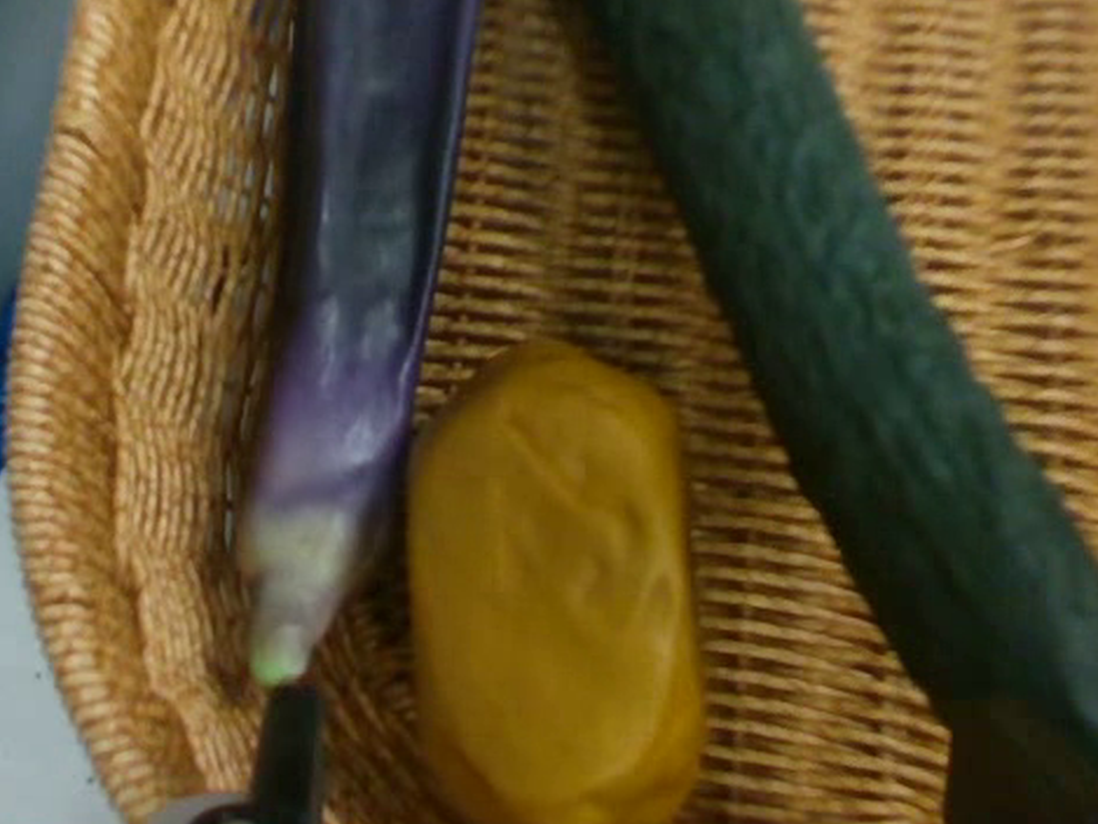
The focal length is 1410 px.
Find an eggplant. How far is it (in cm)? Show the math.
Location: (357, 265)
Edge pixels: (283, 286), (427, 302)
Size in the image = √((427 − 283)² + (302 − 286)²) = 145 px
Physical size ≈ 2.9 cm
Distance = focal length × physical size ÷ size in the image = 1410 × 2.9 ÷ 145 = 28.2 cm
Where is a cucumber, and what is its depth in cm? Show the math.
Location: (836, 312)
Edge pixels: (765, 398), (934, 308)
Size in the image = √((934 − 765)² + (398 − 308)²) = 191 px
Physical size ≈ 3.1 cm
Distance = focal length × physical size ÷ size in the image = 1410 × 3.1 ÷ 191 = 22.9 cm
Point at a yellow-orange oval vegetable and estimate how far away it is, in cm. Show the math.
Location: (556, 619)
Edge pixels: (411, 611), (694, 594)
Size in the image = √((694 − 411)² + (611 − 594)²) = 284 px
Physical size ≈ 5.0 cm
Distance = focal length × physical size ÷ size in the image = 1410 × 5.0 ÷ 284 = 24.8 cm
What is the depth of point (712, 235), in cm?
26.2
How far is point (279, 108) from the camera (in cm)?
30.3
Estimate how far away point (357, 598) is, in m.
0.28
